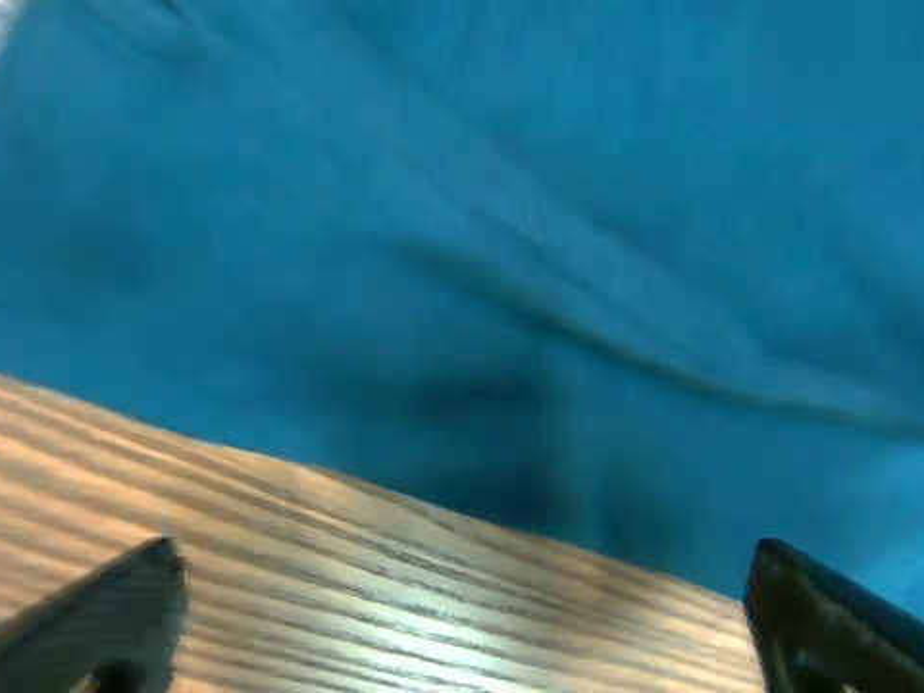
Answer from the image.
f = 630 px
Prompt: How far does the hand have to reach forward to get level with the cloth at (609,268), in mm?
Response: 116 mm.

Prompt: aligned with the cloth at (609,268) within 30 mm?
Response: no

